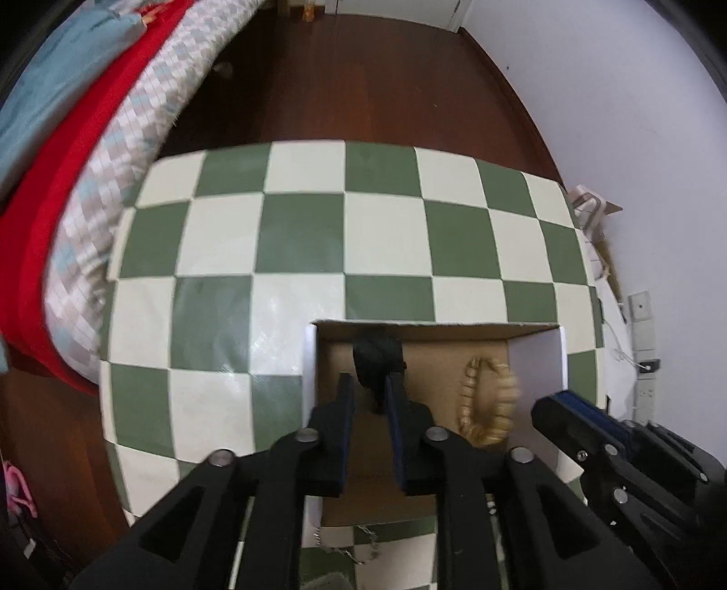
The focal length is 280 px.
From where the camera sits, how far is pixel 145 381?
0.18 meters

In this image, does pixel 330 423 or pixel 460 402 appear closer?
pixel 330 423

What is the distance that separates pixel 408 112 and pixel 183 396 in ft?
3.69

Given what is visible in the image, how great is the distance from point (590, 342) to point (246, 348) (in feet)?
1.23

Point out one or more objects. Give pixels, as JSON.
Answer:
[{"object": "black bracelet", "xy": [375, 351]}]

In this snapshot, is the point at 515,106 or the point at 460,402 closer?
the point at 460,402

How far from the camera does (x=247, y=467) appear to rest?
70mm

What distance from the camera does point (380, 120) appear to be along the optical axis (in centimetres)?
84.4

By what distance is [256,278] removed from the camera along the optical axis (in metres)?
0.22

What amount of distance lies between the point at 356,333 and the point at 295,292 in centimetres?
7.2

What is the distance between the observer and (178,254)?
20.9 centimetres

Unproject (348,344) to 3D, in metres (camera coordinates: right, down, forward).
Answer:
(-0.014, 0.028, 0.215)

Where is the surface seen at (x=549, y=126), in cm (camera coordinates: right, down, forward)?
(79.4, -78.3, 81.6)

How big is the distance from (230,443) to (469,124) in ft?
4.16

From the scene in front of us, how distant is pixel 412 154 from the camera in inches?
10.52

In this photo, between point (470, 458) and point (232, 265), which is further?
point (232, 265)

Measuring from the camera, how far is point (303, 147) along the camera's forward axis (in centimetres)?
25.0

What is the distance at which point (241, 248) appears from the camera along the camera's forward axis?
220 mm
